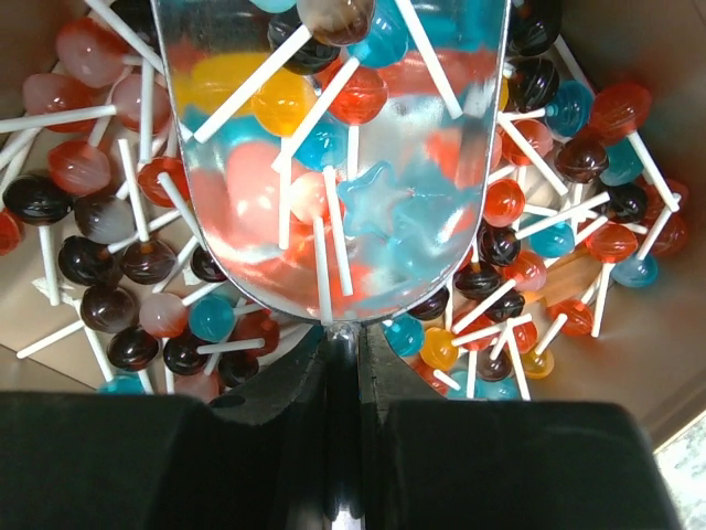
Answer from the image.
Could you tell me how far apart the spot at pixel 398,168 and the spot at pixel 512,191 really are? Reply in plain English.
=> The distance of the spot at pixel 398,168 from the spot at pixel 512,191 is about 4.9 cm.
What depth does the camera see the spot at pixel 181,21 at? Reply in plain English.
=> The z-distance from the camera to the spot at pixel 181,21 is 8.6 cm.
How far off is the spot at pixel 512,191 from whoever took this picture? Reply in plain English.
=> The photo places the spot at pixel 512,191 at a depth of 13.0 cm.
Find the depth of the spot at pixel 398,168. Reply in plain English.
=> The spot at pixel 398,168 lies at roughly 9.8 cm from the camera.
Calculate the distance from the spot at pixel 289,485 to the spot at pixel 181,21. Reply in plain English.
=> The vector from the spot at pixel 289,485 to the spot at pixel 181,21 has a length of 8.8 cm.
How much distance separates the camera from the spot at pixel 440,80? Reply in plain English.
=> From where the picture was taken, the spot at pixel 440,80 is about 9.1 cm away.
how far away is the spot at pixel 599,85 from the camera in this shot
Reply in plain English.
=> The spot at pixel 599,85 is at a depth of 13.2 cm.
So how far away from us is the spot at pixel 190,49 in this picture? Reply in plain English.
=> Relative to the camera, the spot at pixel 190,49 sits at a depth of 8.8 cm.
